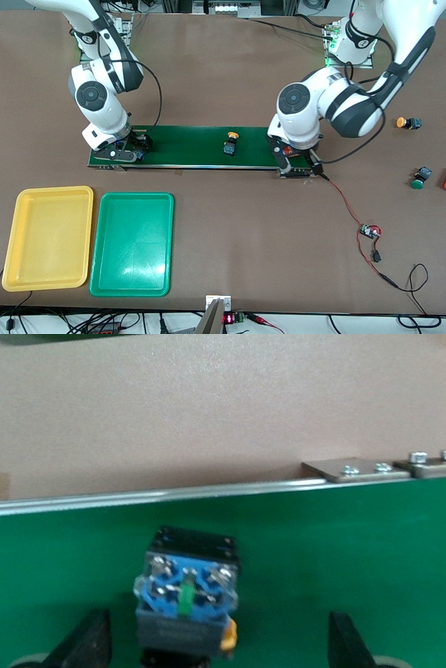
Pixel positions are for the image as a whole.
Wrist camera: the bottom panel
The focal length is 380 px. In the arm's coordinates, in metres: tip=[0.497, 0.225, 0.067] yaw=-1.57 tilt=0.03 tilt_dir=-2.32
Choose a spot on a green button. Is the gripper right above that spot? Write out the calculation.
Green button: at (186, 594)
Going straight down, the gripper lands at: (223, 621)
Offset right in the image ≈ -0.011 m
Offset up in the image ≈ 0.028 m
Image right, in the arm's axes = (cos(yaw), sin(yaw)) = (cos(-1.57), sin(-1.57)) = (0.001, -1.000)
Image up, in the arm's axes = (-sin(yaw), cos(yaw)) = (1.000, 0.001)
Move = offset right × image right + offset up × image up = -0.011 × (0.001, -1.000) + 0.028 × (1.000, 0.001) = (0.028, 0.011) m
Target = tip + move = (0.497, 0.225) + (0.028, 0.011) = (0.525, 0.236) m
Distance to move = √(0.028² + 0.011²) = 0.030 m
Lined up (within 0.02 m)? 0.030 ≥ 0.02, so no
